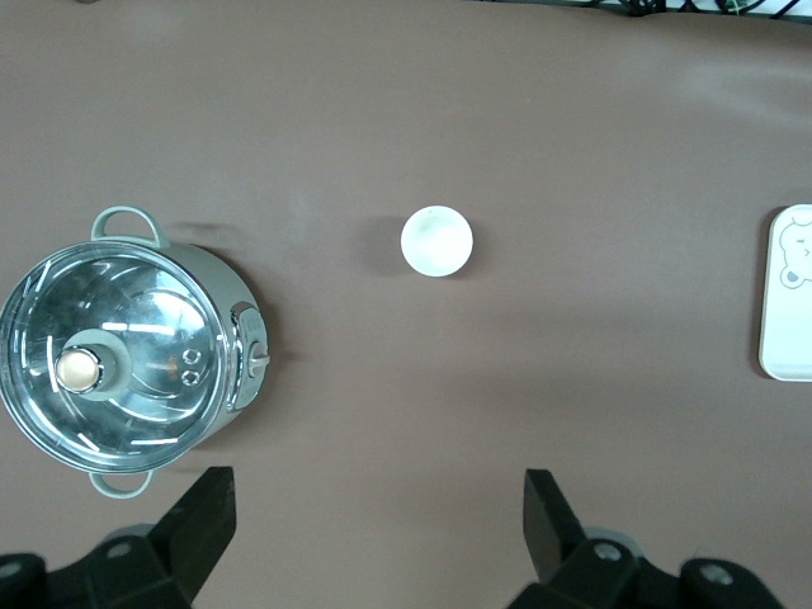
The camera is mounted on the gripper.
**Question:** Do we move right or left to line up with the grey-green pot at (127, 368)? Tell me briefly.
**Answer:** To line up with the grey-green pot at (127, 368), the gripper must shift left.

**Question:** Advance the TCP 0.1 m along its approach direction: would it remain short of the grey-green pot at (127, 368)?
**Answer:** yes

